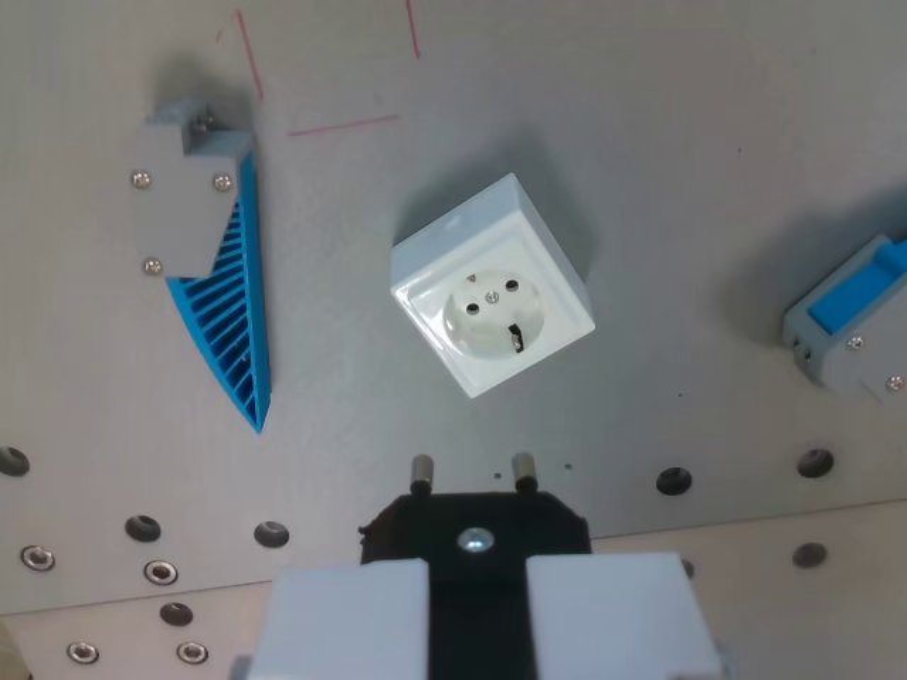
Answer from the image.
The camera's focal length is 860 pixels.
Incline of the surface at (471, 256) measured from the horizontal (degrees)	29 deg
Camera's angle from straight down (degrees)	28 deg
